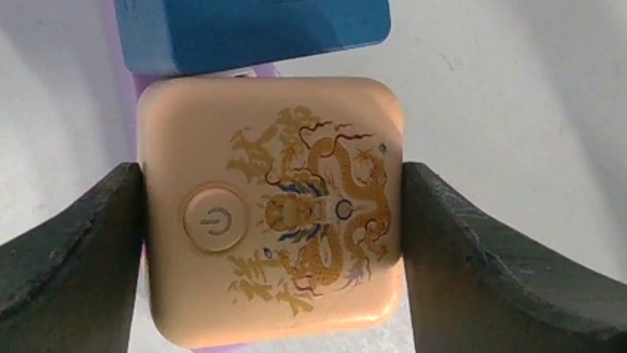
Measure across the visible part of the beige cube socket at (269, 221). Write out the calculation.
Real size ≈ 5.4 cm
Edges: (269, 79), (269, 338)
Apparent size = 338 − 79 = 259 px
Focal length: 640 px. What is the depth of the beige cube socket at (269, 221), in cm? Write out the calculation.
Depth = focal length × real size / apparent size = 640 × 5.4 / 259 = 13.3 cm
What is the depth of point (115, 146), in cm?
22.8
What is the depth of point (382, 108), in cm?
13.9
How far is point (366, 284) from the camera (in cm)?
13.7
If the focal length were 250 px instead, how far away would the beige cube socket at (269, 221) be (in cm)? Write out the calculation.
Depth = focal length × real size / apparent size = 250 × 5.4 / 259 = 5.2 cm
